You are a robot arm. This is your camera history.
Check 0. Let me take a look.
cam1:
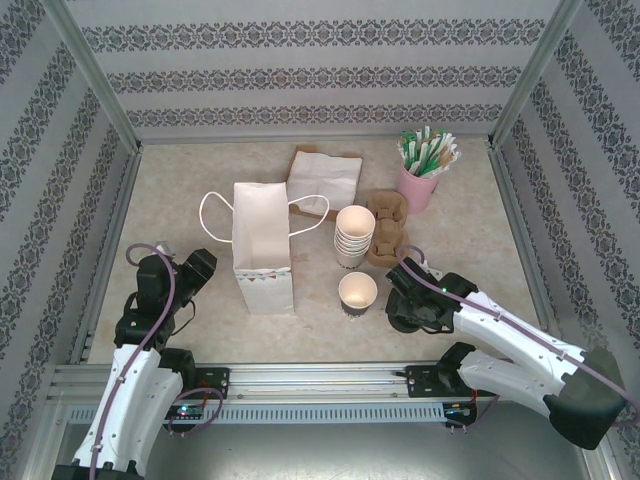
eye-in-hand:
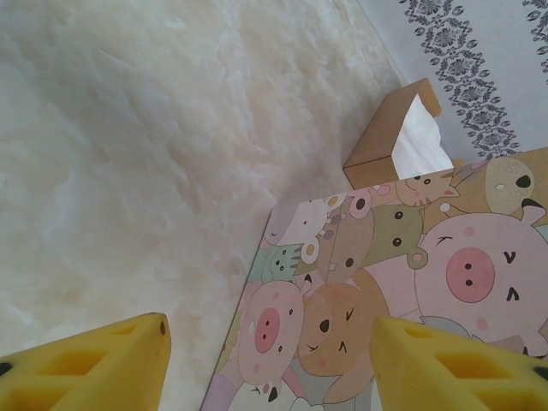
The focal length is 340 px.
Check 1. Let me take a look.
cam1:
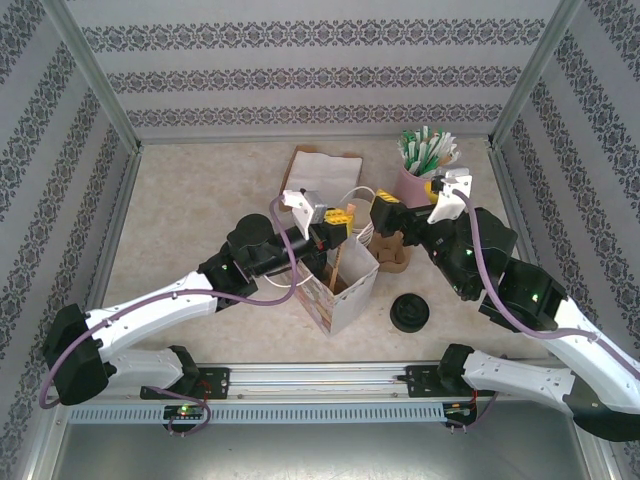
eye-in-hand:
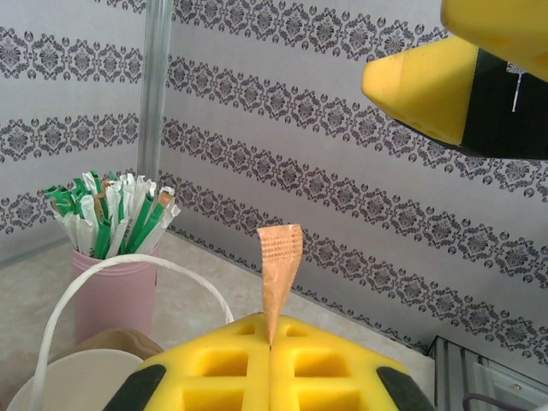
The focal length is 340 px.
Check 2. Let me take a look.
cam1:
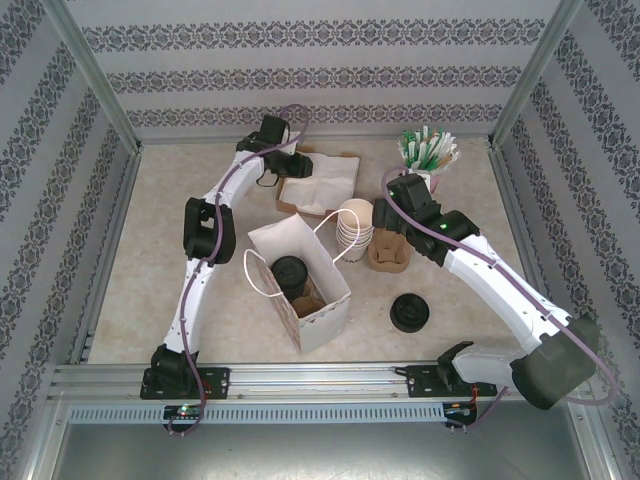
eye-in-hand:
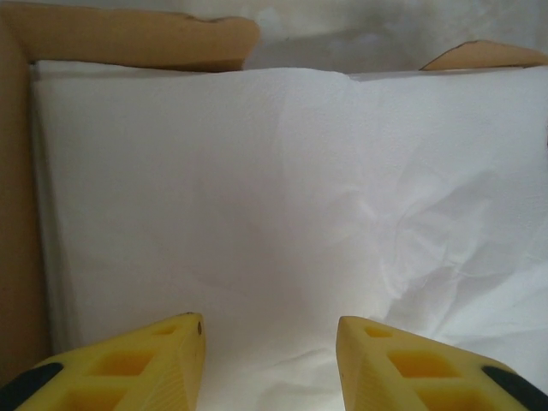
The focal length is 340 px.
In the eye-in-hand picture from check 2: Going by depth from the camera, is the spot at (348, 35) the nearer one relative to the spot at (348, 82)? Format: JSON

{"answer": false}

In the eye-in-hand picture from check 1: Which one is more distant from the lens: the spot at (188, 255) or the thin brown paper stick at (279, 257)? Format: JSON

{"answer": "spot at (188, 255)"}

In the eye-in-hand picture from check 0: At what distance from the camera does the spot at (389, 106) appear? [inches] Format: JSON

{"answer_in": 17.9}

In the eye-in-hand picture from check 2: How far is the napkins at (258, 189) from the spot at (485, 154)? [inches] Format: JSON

{"answer_in": 4.0}

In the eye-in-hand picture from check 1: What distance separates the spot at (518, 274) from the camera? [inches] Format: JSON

{"answer_in": 21.7}

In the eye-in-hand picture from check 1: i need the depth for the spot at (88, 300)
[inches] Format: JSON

{"answer_in": 16.8}

